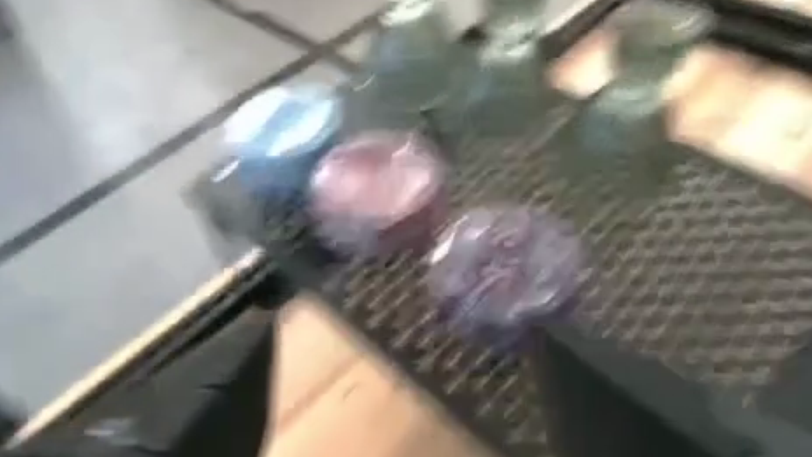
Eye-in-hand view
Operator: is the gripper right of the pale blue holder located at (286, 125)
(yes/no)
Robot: yes
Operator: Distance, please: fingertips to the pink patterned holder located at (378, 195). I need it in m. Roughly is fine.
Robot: About 0.17 meters from the pink patterned holder located at (378, 195).
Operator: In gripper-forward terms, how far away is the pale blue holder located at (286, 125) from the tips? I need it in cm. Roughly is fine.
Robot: Something like 22 centimeters.
